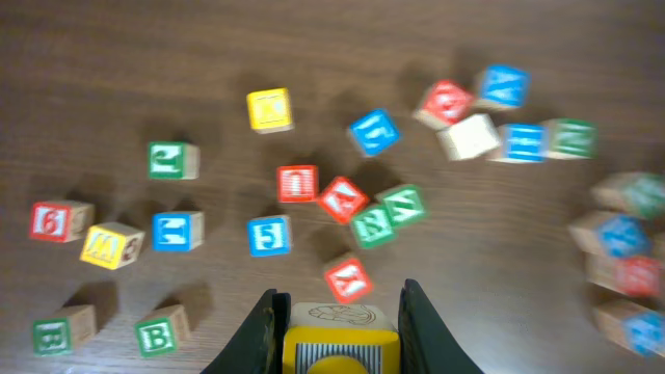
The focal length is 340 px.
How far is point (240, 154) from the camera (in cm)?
30.7
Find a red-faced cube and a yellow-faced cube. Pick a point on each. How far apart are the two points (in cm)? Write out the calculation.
Red-faced cube: pixel (296, 177), depth ≈ 27.8 cm
Yellow-faced cube: pixel (114, 240), depth ≈ 27.5 cm
Offset across the image ≈ 15.9 cm
Depth offset = 27.8 - 27.5 = 0.3 cm
Total distance = sqrt(offset across the image^2 + depth offset^2) = sqrt(15.9^2 + 0.3^2) = 15.9 cm
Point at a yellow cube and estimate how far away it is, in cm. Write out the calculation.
Location: (268, 104)
Opposite edges: (250, 114), (290, 108)
Size in the image = sqrt((290 - 250)^2 + (114 - 108)^2) = 40 px
Physical size ≈ 3.3 cm
Depth = focal length * physical size / size in the image = 340 * 3.3 / 40 = 28.1 cm
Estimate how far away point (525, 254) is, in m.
0.315
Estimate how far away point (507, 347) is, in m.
0.316
